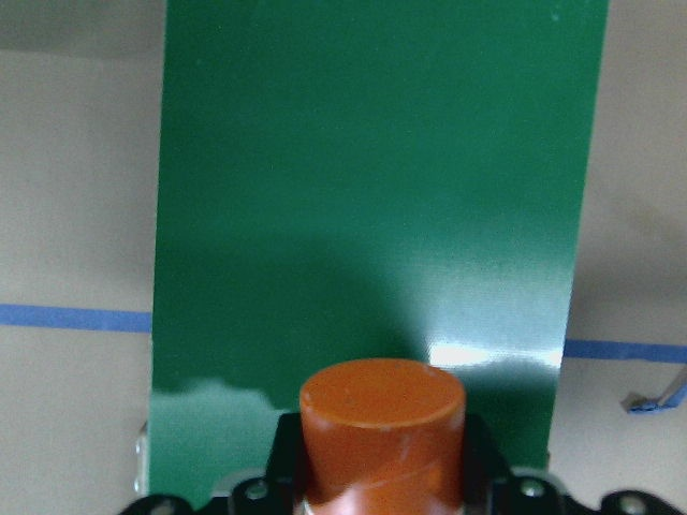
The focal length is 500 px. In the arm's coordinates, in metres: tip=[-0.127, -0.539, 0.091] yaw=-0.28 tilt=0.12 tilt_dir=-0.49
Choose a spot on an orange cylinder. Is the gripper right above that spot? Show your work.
Orange cylinder: at (382, 418)
Spot straight below the gripper: (384, 437)
Error right in the image ~ -0.007 m
Error up in the image ~ 0.022 m
Image right, in the arm's axes = (cos(yaw), sin(yaw)) = (cos(-0.28), sin(-0.28)) = (0.961, -0.276)
Image up, in the arm's axes = (-sin(yaw), cos(yaw)) = (0.276, 0.961)
Move = error right * image right + error up * image up = -0.007 * (0.961, -0.276) + 0.022 * (0.276, 0.961) = (-0.001, 0.023) m
Target = tip + move = (-0.127, -0.539) + (-0.001, 0.023) = (-0.128, -0.516) m
Distance to move = sqrt((-0.001)**2 + 0.023**2) = 0.023 m
Lined up (within 0.02 m)? 0.023 >= 0.02, so no
